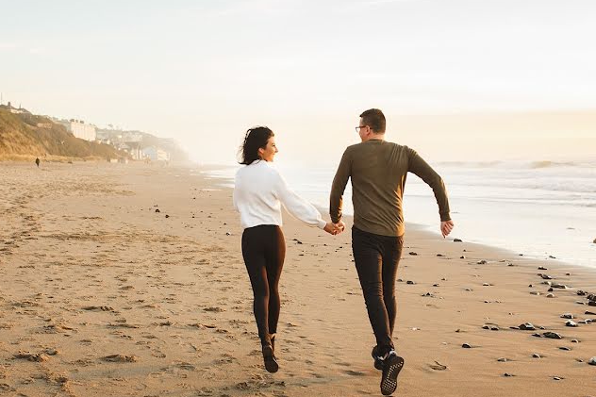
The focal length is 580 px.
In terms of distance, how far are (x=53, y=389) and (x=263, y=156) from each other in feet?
9.30

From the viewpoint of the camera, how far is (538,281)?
34.8 ft

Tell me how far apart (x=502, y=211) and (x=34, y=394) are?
2256cm

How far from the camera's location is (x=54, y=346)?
596cm

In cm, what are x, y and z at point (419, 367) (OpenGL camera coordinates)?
(120, -168, -597)

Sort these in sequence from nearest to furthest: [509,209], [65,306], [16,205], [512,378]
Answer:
1. [512,378]
2. [65,306]
3. [16,205]
4. [509,209]

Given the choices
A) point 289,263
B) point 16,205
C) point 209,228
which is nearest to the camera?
point 289,263

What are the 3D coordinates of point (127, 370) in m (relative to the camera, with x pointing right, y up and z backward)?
(-1.60, -1.61, -5.44)

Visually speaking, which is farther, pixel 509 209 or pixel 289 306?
pixel 509 209

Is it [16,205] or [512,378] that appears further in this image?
[16,205]

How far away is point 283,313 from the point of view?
7.87 metres

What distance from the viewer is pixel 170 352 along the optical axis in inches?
237

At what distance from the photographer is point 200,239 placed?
48.3 ft

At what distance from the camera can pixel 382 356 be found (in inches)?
213

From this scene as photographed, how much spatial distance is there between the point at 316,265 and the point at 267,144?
21.0 ft

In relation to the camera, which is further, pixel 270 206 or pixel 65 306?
pixel 65 306

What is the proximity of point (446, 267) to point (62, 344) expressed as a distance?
816 cm

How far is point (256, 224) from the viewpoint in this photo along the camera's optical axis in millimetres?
5672

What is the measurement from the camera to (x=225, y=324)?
23.6 feet

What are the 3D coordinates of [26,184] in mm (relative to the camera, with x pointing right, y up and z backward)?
(-16854, 862, -35015)

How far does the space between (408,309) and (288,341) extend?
249 cm

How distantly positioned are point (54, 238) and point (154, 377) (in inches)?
358

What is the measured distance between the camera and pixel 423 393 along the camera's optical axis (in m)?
5.26
